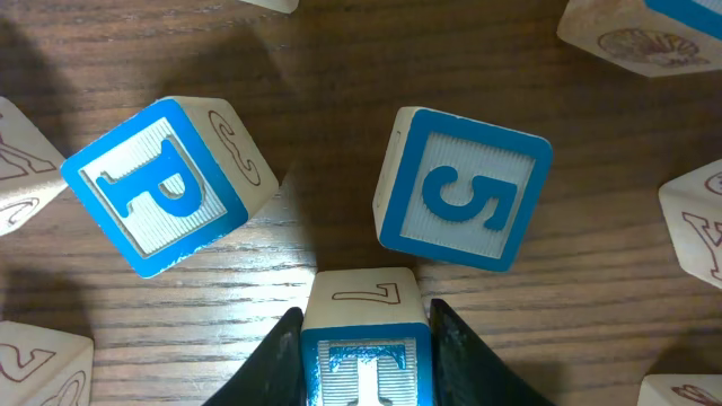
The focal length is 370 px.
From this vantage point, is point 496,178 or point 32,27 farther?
point 32,27

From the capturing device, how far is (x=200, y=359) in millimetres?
120

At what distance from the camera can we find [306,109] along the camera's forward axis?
0.333ft

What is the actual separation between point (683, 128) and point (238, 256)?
0.134m

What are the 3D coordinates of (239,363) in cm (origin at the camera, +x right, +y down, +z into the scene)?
(-3.9, 5.4, 12.1)

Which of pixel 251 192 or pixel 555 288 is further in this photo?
pixel 555 288

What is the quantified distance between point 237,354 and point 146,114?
0.272 feet

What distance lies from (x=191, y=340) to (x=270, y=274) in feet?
0.117

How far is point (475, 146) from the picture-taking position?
0.239ft

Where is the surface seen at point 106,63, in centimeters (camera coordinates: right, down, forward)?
(-6.8, -3.7, 9.9)

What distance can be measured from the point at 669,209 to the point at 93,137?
16.6cm

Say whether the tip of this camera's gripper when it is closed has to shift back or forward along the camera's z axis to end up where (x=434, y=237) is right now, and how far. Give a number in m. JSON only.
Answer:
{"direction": "back", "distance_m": 0.017}

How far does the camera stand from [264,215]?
0.357 ft

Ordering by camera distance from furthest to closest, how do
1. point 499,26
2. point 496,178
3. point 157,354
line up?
point 157,354 → point 499,26 → point 496,178

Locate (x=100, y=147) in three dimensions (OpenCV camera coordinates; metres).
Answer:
(-0.052, -0.011, 0.073)

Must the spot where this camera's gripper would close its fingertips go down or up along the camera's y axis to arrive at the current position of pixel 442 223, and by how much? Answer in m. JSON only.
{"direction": "up", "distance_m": 0.030}

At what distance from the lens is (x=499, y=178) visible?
0.244 ft

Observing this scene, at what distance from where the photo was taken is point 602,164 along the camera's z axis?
105 mm

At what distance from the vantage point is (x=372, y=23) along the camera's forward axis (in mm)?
96

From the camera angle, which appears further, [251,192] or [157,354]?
[157,354]

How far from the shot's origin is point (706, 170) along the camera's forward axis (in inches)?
3.95

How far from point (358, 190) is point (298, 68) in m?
0.037

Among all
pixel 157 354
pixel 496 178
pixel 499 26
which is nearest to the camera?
pixel 496 178

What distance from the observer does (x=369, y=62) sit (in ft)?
0.324

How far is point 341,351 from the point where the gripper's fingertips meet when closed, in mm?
12

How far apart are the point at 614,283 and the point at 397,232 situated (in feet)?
0.274

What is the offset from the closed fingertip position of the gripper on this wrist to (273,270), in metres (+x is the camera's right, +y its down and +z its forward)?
(-0.026, -0.014, 0.018)
